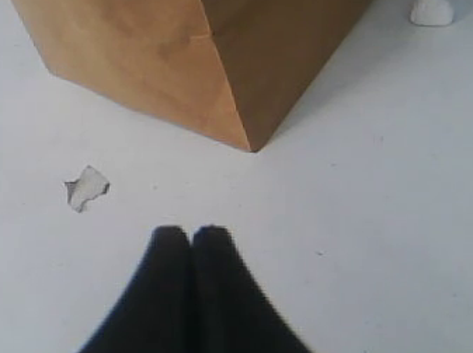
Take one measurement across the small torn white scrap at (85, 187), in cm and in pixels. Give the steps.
Real span ≈ 2.1 cm
Endpoints: (66, 202), (101, 175)
Span in the image = √((101 - 66)² + (202 - 175)²) = 44 px
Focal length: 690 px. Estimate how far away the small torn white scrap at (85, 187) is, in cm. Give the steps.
Distance from the camera = focal length · real span / span in the image = 690 · 2.1 / 44 = 32.9 cm
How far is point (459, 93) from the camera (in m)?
0.311
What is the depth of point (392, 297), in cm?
24.7
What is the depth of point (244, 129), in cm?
30.2
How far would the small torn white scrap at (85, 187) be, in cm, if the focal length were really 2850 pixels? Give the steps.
Distance from the camera = focal length · real span / span in the image = 2850 · 2.1 / 44 = 136.0 cm
